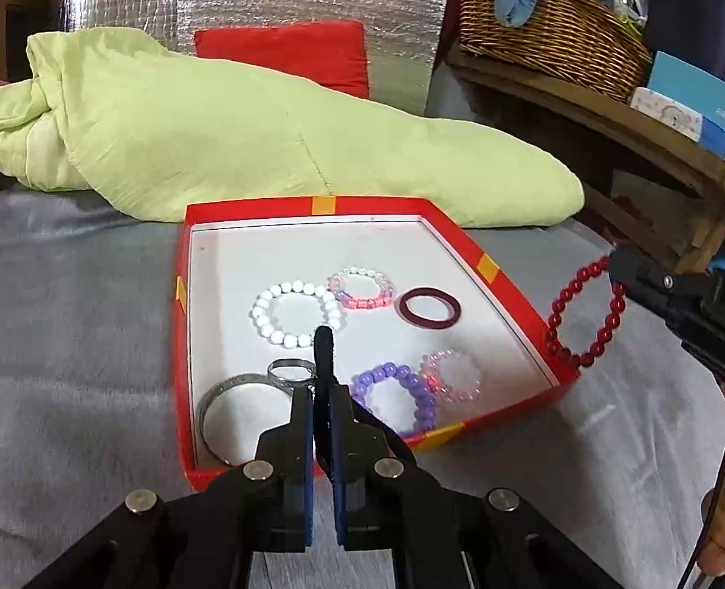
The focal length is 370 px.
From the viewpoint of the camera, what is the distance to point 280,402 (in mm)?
215

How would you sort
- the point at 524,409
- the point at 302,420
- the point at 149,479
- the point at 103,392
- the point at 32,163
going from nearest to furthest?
1. the point at 302,420
2. the point at 149,479
3. the point at 103,392
4. the point at 524,409
5. the point at 32,163

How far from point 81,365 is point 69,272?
0.12 m

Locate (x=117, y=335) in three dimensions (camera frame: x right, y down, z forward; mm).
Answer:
(-177, 30, 229)

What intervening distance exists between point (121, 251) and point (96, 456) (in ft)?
0.71

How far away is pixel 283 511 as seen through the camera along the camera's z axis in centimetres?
6.7

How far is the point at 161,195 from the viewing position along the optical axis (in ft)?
1.08

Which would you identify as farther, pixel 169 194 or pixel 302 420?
pixel 169 194

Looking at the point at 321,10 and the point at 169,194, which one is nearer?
the point at 169,194

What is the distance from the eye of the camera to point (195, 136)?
316mm

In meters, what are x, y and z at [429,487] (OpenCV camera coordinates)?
(0.015, 0.041, 0.071)

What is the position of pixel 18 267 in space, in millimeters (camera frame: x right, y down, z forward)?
(-349, -31, 260)

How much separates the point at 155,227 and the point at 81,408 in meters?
0.23

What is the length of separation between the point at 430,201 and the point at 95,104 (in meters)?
0.38

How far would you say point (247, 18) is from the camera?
0.69m

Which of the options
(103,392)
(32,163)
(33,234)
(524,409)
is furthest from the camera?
(33,234)

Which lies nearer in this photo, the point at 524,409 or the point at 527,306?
the point at 524,409

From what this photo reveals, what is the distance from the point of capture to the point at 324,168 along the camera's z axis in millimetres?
382

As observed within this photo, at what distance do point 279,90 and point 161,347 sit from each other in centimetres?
29.0

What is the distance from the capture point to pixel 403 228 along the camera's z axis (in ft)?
1.33

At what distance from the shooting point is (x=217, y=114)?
1.049 feet

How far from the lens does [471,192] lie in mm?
435

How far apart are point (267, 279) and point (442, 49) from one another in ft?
3.07
